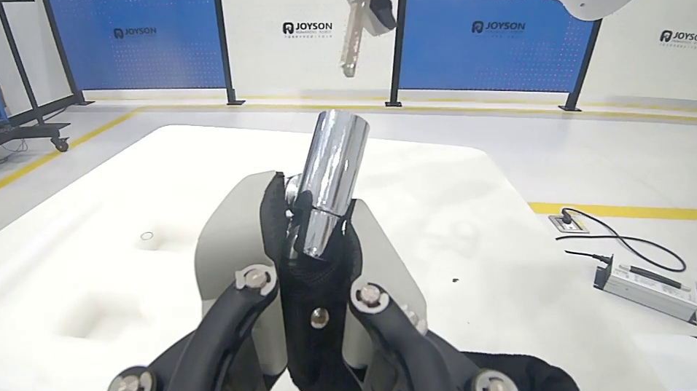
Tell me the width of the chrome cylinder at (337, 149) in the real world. Maybe 18 millimetres.
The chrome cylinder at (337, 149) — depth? Around 118 millimetres.
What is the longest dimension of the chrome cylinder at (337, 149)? I'd guess 51 millimetres.
